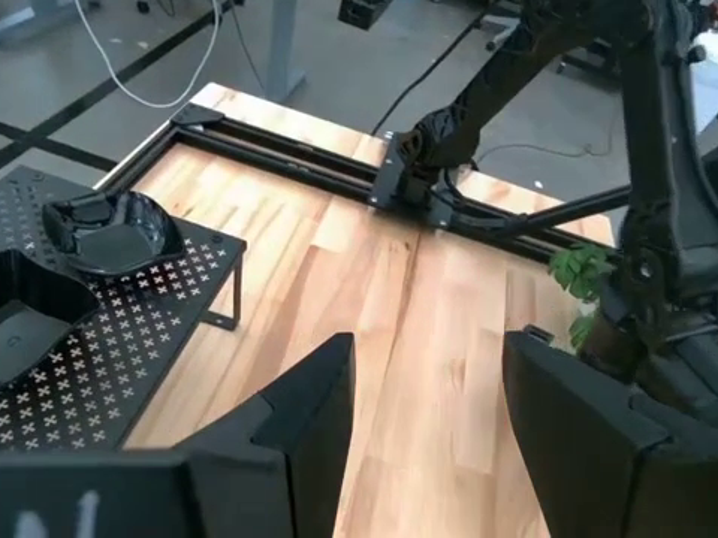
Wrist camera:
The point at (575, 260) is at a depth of 610 millimeters.
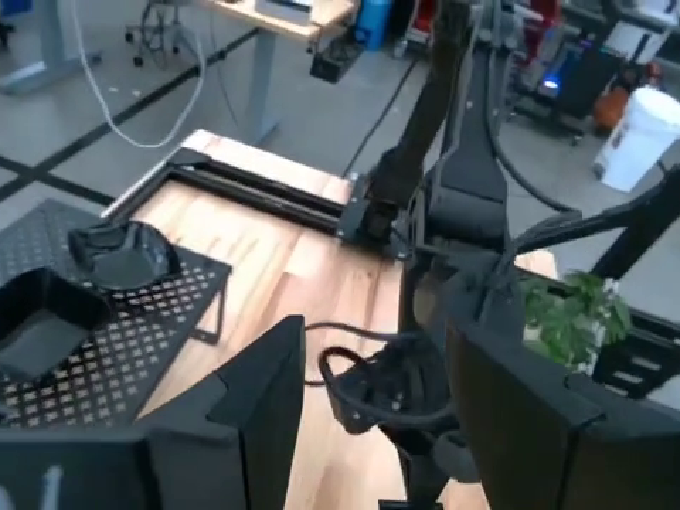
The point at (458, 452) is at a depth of 299 millimeters.
